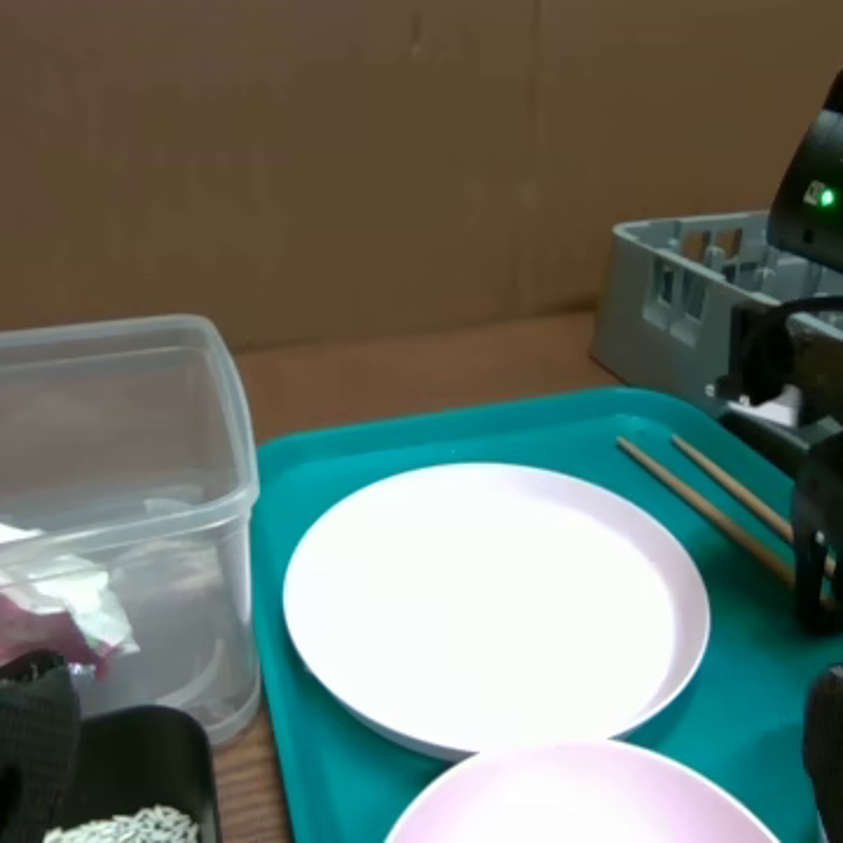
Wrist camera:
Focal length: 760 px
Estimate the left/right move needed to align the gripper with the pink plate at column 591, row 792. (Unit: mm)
right by 46 mm
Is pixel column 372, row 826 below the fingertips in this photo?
yes
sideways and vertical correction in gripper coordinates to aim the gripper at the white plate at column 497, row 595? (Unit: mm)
right by 25 mm; down by 158 mm
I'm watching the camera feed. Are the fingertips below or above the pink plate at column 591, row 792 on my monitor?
above
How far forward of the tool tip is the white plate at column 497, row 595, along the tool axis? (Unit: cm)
21.6 cm
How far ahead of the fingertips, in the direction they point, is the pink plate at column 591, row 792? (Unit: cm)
8.9 cm
